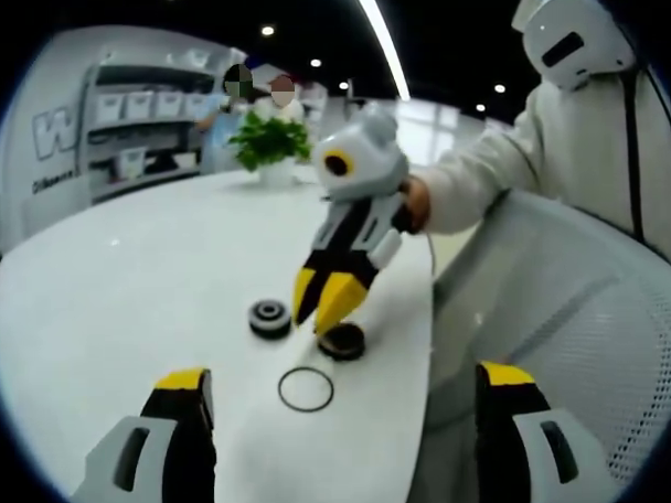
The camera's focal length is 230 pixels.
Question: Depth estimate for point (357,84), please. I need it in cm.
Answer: 401.7 centimetres, roughly.

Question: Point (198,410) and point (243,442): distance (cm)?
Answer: My estimate is 8.5 centimetres.

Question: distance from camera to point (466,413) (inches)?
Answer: Close to 5.6 inches.

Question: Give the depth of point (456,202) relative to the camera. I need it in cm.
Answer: Maybe 25.5 centimetres.

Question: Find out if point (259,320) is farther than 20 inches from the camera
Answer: No

